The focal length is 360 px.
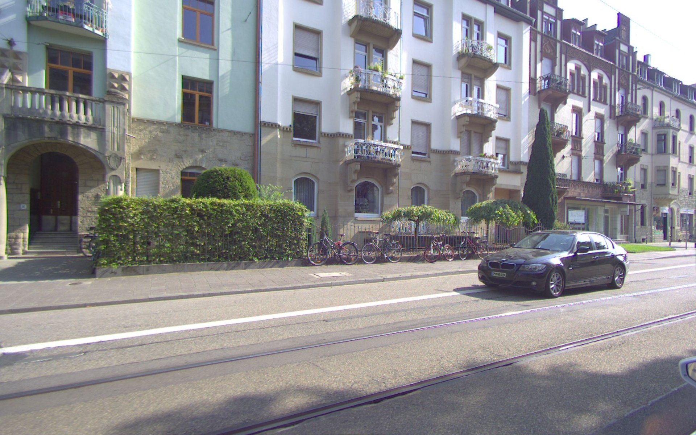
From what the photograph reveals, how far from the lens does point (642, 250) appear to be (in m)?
22.1

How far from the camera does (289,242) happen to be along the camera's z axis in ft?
37.3

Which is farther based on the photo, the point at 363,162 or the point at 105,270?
the point at 363,162

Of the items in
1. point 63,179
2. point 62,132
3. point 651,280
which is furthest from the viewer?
point 63,179

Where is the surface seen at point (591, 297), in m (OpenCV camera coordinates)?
(5.06, 1.57, 7.51)

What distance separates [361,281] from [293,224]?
10.8 feet

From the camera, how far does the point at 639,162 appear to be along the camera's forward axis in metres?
35.4

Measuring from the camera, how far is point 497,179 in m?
24.6

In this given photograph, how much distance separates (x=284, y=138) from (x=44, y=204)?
9861mm

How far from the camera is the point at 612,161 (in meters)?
32.7

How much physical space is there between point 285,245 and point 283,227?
1.86 feet

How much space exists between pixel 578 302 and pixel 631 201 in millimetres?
34243

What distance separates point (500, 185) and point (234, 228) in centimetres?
2032

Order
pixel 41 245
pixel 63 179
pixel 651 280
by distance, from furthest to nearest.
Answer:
pixel 63 179
pixel 41 245
pixel 651 280

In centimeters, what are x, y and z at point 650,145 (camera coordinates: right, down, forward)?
(3027, -722, 3599)

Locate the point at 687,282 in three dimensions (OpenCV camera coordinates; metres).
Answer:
(9.15, 1.63, 9.71)

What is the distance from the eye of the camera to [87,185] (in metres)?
13.1

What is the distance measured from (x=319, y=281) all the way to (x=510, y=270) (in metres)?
4.52

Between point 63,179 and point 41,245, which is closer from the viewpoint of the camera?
point 41,245

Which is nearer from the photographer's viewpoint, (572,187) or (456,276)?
(456,276)

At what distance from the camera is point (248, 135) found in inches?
645

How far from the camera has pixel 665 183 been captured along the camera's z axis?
117 ft

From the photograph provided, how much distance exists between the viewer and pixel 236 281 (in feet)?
27.9
